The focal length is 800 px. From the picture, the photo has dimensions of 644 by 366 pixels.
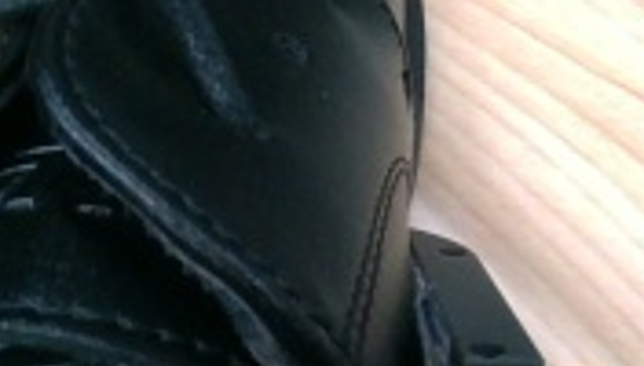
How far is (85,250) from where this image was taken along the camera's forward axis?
7.3 centimetres

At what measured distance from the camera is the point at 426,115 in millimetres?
191

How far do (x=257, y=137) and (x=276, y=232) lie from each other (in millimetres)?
12

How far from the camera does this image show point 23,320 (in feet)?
0.218

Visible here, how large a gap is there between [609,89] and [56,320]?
0.161 m

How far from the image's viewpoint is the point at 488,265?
0.566ft

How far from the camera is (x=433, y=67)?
19.8cm

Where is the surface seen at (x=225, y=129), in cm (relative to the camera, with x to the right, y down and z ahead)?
(-1.0, -0.5, 7.8)

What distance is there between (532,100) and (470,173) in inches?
1.01

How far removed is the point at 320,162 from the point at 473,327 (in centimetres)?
2.4

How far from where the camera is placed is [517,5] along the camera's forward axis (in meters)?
0.208

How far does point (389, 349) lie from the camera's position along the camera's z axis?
77mm

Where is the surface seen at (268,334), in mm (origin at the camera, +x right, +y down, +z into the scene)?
(-5, 13, 69)

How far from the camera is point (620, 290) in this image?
0.558ft

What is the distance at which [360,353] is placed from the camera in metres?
0.071

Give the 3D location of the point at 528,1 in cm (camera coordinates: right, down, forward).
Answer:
(5.1, -4.5, 20.8)
